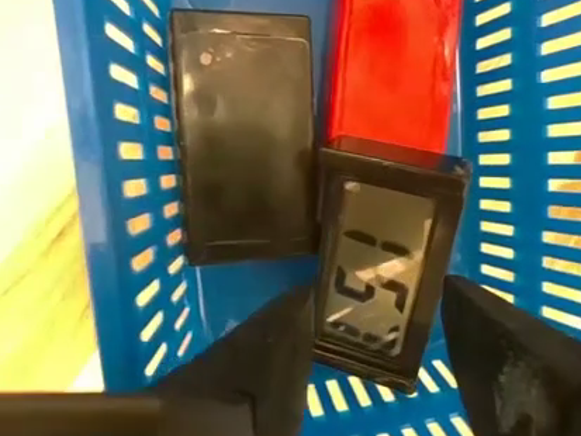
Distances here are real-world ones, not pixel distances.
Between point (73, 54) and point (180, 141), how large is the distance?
34 mm

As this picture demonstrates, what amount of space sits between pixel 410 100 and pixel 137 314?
79mm

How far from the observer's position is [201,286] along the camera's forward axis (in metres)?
0.130

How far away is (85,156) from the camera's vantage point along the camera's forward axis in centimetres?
7.7

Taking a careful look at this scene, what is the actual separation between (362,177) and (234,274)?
54 mm

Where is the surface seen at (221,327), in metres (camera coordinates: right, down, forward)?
(-0.019, 0.031, 0.134)

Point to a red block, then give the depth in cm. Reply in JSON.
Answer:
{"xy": [390, 45], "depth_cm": 10.9}

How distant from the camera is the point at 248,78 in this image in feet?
0.349

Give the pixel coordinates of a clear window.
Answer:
(377, 276)

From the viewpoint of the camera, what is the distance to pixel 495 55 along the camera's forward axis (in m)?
0.131

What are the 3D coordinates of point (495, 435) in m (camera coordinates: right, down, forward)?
(0.035, 0.038, 0.075)

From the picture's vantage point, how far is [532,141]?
0.401 ft

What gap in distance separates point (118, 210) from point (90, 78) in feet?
0.073

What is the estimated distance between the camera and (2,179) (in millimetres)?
125

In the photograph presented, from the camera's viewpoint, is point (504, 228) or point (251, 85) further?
point (504, 228)

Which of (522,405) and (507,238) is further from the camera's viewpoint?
(507,238)

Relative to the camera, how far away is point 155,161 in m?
0.100

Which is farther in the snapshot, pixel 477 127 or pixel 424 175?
pixel 477 127

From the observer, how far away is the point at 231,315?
0.133 m
